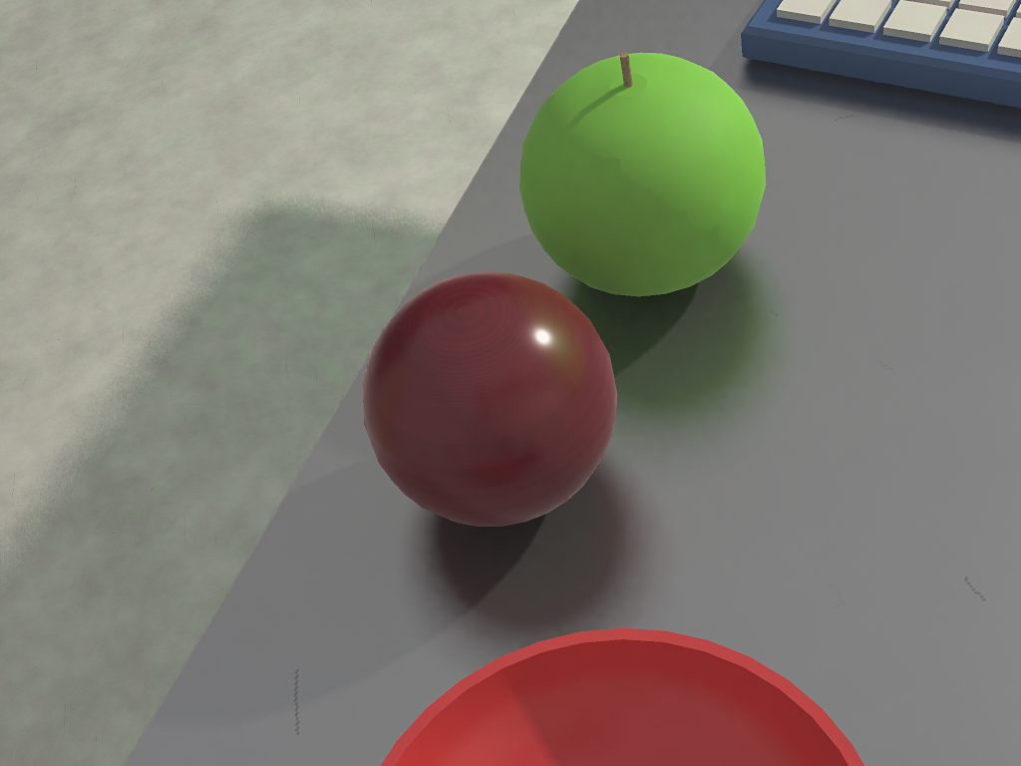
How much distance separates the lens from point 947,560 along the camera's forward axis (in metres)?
0.360

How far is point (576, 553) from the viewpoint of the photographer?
1.252 feet

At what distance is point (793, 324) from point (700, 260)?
0.037m

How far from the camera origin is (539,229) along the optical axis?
41.7 centimetres

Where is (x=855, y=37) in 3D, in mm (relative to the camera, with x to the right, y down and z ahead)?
(116, -116, 483)

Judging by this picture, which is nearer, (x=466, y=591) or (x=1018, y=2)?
(x=466, y=591)

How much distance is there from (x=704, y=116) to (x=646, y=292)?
0.178 feet

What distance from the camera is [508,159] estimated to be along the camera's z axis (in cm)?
49.5

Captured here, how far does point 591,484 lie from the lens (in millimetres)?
396

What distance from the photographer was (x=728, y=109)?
402mm

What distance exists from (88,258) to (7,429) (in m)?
0.240

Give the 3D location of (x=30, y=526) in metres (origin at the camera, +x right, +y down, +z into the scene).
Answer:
(-0.443, 0.132, 1.328)

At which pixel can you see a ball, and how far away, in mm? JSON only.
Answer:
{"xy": [490, 399], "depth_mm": 344}

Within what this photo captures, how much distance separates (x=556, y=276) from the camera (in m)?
0.452

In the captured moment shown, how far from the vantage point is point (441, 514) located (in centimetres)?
36.8

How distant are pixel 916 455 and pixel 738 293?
7.9 cm

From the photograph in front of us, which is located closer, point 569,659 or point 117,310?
point 569,659

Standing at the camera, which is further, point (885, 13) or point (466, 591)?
point (885, 13)
